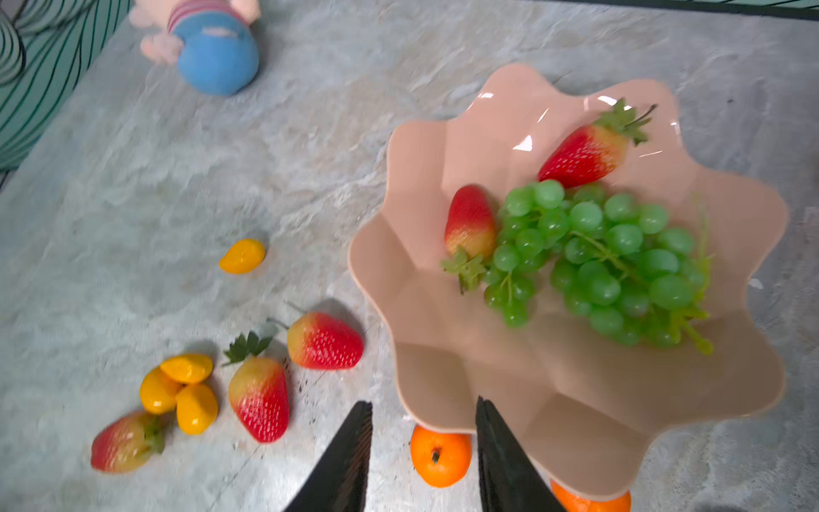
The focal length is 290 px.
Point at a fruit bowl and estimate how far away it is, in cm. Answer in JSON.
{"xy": [576, 399], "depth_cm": 17.9}
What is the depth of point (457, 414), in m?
0.17
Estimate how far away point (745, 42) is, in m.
0.27
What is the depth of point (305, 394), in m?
0.24
